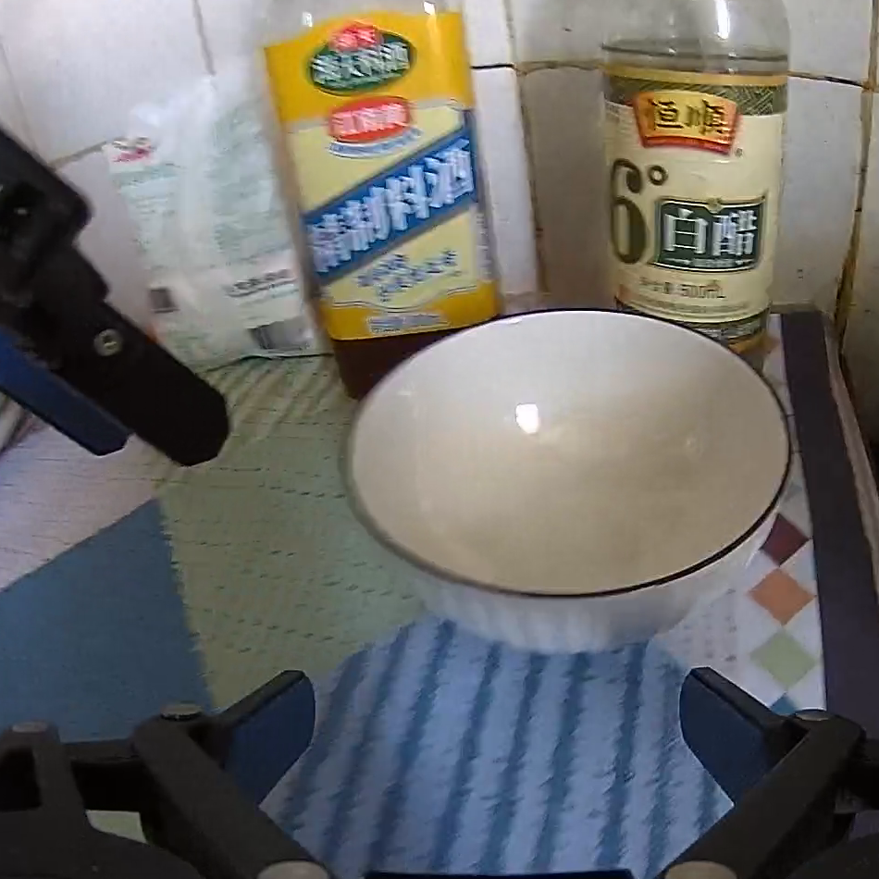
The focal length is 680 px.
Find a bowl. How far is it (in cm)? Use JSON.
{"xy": [564, 479], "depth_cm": 20.5}
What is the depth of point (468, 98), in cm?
20.6
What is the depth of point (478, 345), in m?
0.21
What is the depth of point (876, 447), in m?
0.31
